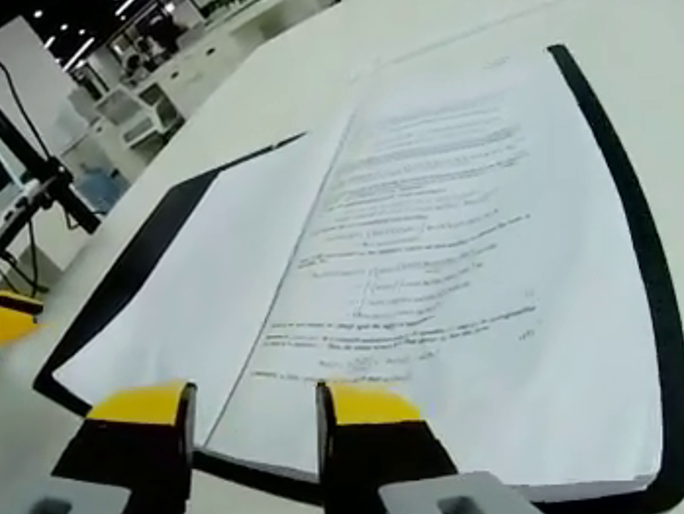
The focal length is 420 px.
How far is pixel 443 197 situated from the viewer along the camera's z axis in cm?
22.3

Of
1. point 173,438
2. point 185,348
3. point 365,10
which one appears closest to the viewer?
point 173,438

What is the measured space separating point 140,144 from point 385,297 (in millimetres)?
3476

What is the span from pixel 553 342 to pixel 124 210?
609 mm

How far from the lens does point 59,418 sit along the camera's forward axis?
10.30 inches

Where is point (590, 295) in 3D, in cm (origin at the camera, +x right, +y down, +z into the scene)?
(9.4, 1.7, 13.4)

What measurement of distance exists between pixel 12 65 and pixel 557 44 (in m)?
5.045

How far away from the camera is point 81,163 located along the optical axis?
354.8 cm

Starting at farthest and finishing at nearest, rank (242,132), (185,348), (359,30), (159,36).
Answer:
(159,36) > (359,30) > (242,132) > (185,348)

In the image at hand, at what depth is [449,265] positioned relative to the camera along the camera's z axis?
188 mm

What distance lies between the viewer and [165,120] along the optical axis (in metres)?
2.919

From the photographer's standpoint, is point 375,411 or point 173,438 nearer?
point 173,438

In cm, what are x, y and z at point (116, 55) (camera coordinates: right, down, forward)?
(-285.5, -261.9, 434.9)

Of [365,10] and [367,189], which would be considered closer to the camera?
[367,189]

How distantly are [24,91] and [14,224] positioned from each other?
4345 millimetres

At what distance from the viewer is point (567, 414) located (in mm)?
110

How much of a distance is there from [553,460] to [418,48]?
435mm

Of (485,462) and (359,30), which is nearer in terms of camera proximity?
(485,462)

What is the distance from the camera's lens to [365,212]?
0.249 metres

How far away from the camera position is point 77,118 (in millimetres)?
3160

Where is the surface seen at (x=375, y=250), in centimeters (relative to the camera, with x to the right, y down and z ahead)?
(1.8, -0.3, 22.2)

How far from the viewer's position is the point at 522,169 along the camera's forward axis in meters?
0.205

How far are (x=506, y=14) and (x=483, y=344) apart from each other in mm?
384
